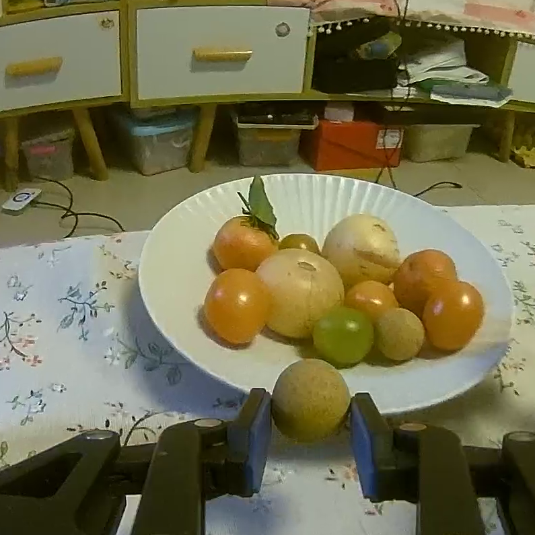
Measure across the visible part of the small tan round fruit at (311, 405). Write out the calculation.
Physical size ~ 2.6 cm
Endpoints: (311, 359), (311, 442)
Apparent size = 442 - 359 = 83 px
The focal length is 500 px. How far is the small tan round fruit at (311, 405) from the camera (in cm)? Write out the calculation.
Depth = focal length * physical size / apparent size = 500 * 2.6 / 83 = 15.7 cm
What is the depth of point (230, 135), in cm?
116.8
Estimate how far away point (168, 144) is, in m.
1.082
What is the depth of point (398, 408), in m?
0.201
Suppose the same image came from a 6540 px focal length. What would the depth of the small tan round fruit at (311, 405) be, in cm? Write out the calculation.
Depth = focal length * physical size / apparent size = 6540 * 2.6 / 83 = 204.9 cm
